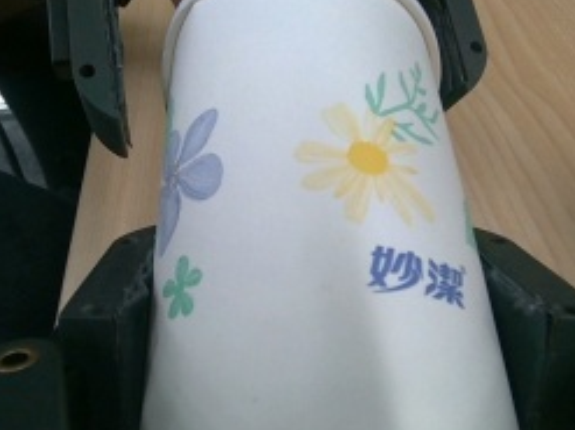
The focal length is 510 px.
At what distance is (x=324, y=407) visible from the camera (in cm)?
5.4

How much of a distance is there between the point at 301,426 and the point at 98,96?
7.9cm

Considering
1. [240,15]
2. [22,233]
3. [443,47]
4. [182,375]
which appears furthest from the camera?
[22,233]

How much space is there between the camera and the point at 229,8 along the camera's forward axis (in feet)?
0.272

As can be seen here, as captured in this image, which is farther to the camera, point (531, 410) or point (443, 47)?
point (443, 47)

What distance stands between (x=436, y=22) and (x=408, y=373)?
10.4 centimetres

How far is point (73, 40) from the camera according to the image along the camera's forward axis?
0.347 feet

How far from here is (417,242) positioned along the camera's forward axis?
2.59 inches

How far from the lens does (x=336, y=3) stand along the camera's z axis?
0.080 meters

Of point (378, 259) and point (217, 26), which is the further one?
point (217, 26)

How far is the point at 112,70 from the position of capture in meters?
0.106

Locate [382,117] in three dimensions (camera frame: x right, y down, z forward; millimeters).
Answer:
(14, -14, 74)

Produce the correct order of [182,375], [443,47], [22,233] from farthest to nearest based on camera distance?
[22,233] → [443,47] → [182,375]

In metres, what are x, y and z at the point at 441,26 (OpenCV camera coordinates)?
(0.039, -0.048, 0.131)

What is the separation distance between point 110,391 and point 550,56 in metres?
0.293

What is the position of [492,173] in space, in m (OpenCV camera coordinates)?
(0.090, -0.018, 0.229)

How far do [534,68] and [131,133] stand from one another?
0.699 feet

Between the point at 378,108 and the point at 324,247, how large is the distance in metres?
0.025

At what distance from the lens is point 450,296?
0.216ft

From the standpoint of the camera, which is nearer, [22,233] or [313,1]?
[313,1]

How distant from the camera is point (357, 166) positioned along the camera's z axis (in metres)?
0.068

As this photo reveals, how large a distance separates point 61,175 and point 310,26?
440 mm

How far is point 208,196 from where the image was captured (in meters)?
0.068
